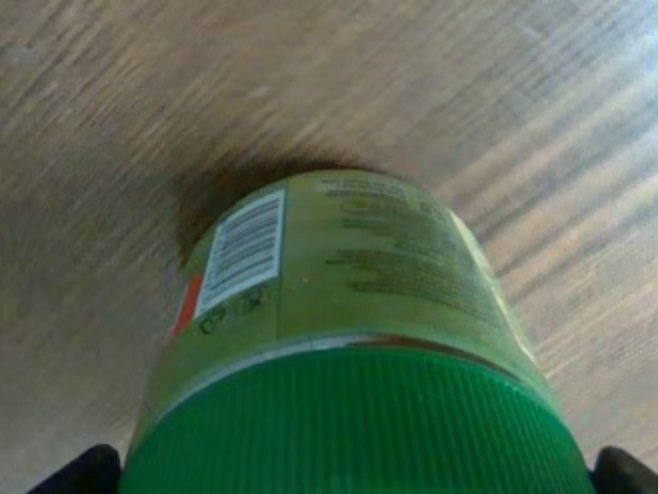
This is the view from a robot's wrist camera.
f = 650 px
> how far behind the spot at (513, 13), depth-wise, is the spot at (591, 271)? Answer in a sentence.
Along the optical axis, the spot at (591, 271) is offset behind the spot at (513, 13) by 0.028 meters.
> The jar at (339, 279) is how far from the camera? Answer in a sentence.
The image puts the jar at (339, 279) at a depth of 0.092 meters.
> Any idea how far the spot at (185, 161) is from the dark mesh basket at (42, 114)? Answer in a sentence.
I can't spot any dark mesh basket.
